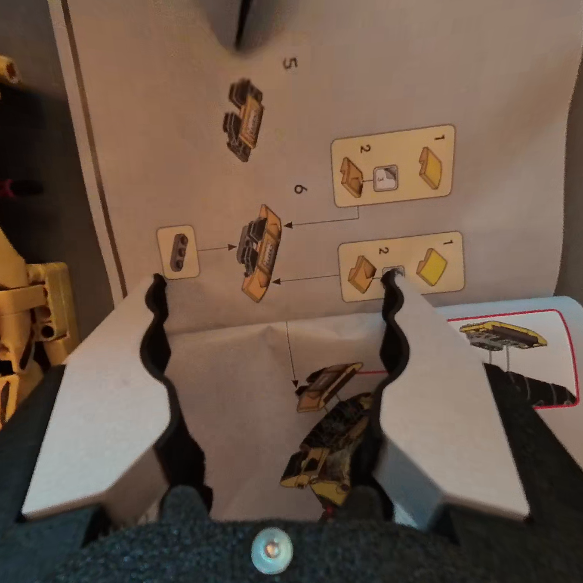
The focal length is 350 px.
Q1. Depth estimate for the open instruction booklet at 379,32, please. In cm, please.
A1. 13.6 centimeters.

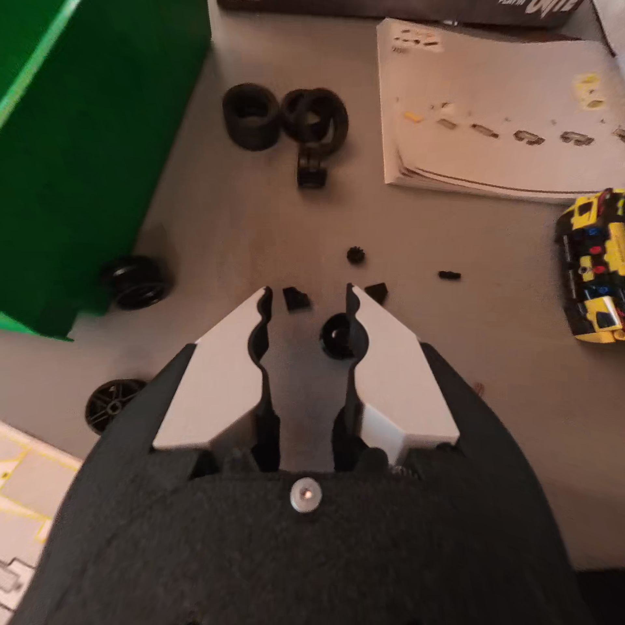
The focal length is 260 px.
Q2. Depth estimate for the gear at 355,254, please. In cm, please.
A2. 19.8 centimeters.

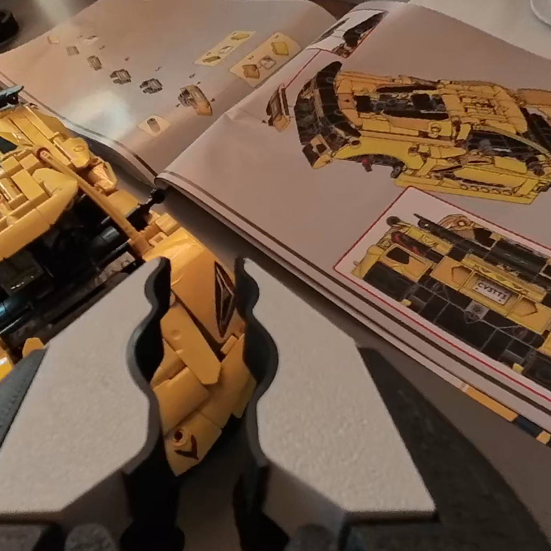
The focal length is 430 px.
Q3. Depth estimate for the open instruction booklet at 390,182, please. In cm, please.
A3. 25.4 centimeters.

